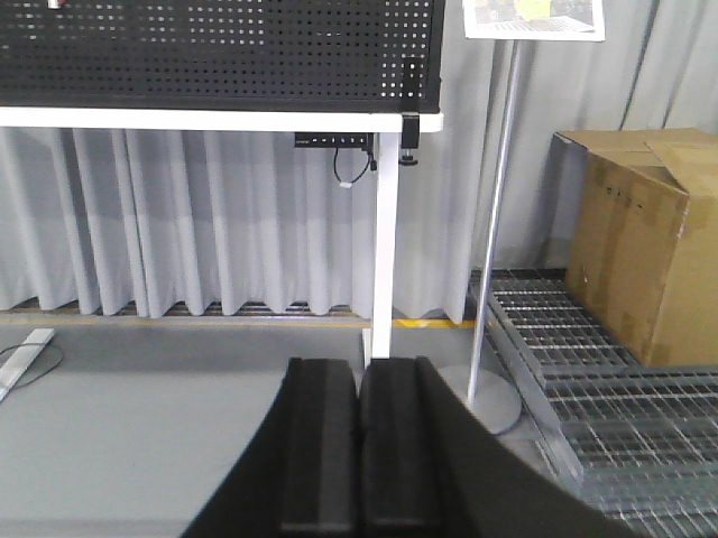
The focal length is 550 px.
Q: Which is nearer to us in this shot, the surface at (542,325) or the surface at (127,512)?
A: the surface at (127,512)
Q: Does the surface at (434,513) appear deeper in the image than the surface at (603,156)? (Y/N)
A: N
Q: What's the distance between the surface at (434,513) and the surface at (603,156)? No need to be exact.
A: 167 centimetres
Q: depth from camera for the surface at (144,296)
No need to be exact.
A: 187 centimetres
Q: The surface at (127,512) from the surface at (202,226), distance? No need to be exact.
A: 90 centimetres
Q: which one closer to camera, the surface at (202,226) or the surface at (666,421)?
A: the surface at (666,421)
